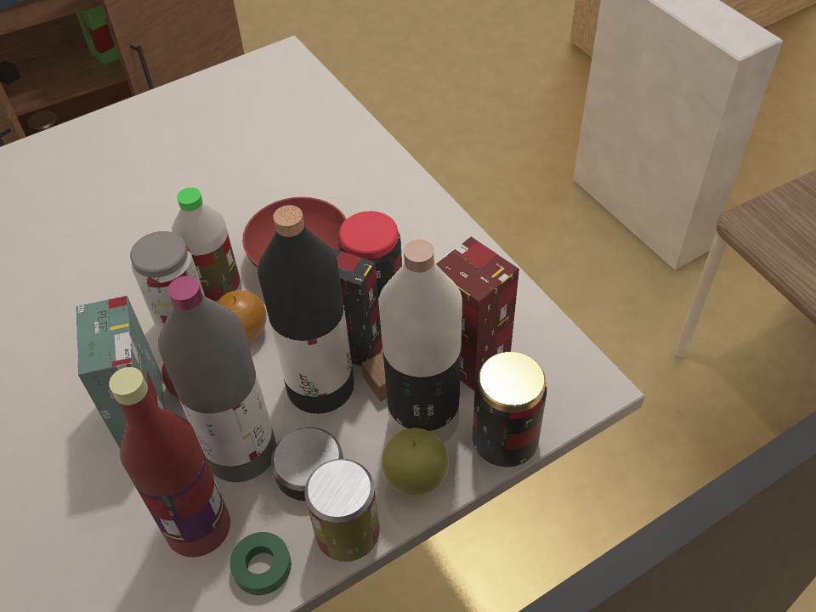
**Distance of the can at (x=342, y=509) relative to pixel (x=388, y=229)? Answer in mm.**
In the real scene, pixel (x=388, y=229) and the can at (x=342, y=509) are separated by 407 mm, point to point.

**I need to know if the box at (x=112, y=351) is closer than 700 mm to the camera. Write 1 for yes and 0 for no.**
0

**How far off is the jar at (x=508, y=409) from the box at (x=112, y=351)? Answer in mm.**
Measured in 3D, the distance from the box at (x=112, y=351) to the jar at (x=508, y=409) is 445 mm.

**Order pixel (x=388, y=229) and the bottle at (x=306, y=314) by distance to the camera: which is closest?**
Between pixel (x=388, y=229) and the bottle at (x=306, y=314), the one more in the foreground is the bottle at (x=306, y=314).

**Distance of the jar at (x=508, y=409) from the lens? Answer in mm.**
The distance between the camera and the jar at (x=508, y=409) comes out to 965 mm.

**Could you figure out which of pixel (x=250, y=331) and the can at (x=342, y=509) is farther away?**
Seen from the camera, of pixel (x=250, y=331) and the can at (x=342, y=509) the further one is pixel (x=250, y=331).

